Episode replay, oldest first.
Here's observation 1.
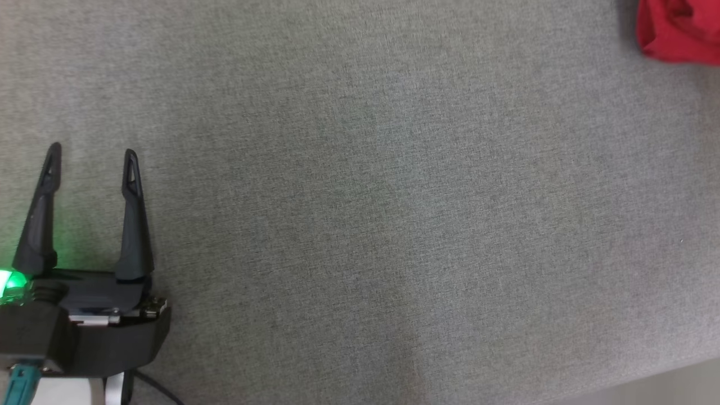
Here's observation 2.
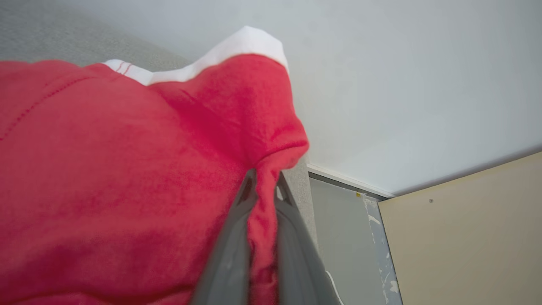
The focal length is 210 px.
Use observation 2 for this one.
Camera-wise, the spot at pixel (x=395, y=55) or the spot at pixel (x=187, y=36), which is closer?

It looks like the spot at pixel (x=187, y=36) is nearer.

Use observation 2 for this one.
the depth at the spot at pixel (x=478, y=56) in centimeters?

That's 35.6 cm.

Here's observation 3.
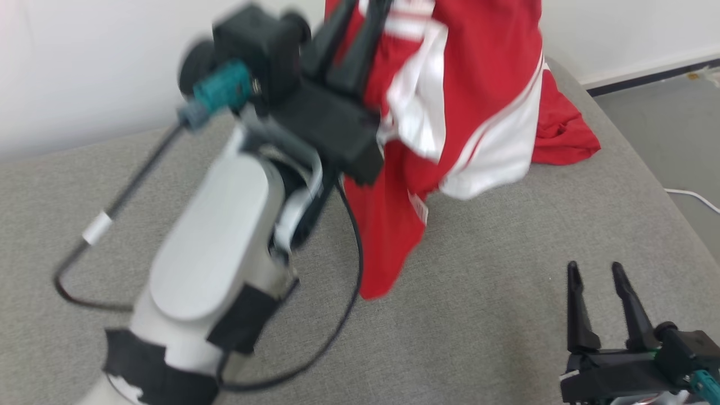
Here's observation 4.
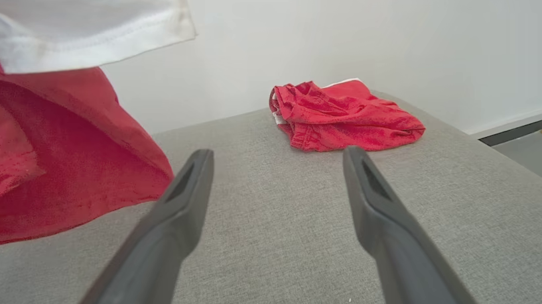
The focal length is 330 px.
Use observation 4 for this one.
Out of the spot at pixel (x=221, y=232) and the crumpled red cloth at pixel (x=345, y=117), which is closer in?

The spot at pixel (x=221, y=232), by the look of it.

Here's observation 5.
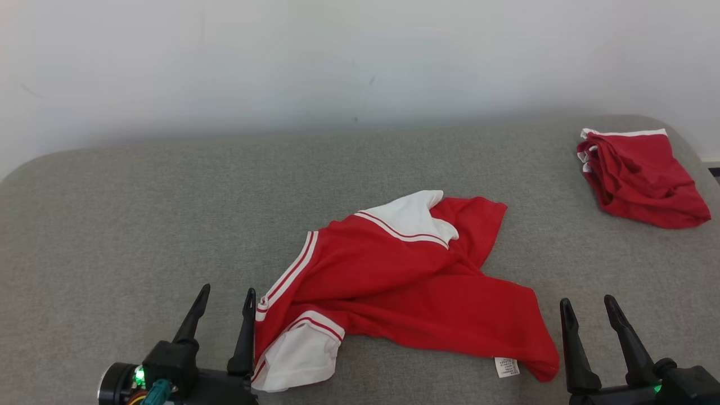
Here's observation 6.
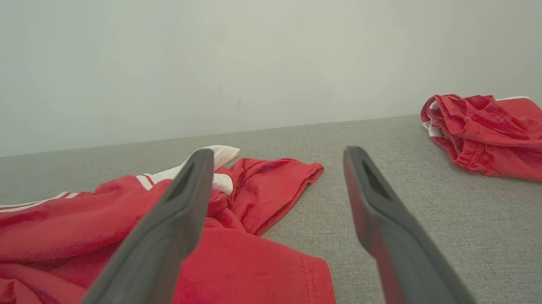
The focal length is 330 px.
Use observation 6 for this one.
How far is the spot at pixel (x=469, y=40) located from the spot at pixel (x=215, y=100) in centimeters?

The distance is about 49.3 cm.

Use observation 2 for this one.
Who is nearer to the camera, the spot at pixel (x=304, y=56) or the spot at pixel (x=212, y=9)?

the spot at pixel (x=212, y=9)

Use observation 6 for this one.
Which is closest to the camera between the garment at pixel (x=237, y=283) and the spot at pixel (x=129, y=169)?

The garment at pixel (x=237, y=283) is closer to the camera.

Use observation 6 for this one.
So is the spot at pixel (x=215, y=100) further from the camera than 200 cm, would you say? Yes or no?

No

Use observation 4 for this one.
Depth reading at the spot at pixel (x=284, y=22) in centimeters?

Somewhere near 62.2 cm.

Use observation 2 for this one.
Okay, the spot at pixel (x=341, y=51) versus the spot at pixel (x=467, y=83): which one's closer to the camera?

The spot at pixel (x=341, y=51) is closer.

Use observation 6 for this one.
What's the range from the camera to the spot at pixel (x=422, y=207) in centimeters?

Its depth is about 28.5 cm.

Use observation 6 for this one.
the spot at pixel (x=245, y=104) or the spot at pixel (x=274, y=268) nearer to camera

The spot at pixel (x=274, y=268), I think.

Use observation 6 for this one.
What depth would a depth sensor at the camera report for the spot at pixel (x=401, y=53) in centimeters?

Somewhere near 58.3 cm.

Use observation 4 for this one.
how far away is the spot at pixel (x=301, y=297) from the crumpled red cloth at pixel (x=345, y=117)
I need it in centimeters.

About 19.7 cm apart.

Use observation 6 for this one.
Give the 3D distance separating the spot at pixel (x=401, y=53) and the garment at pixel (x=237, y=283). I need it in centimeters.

About 52.8 cm, straight-line.

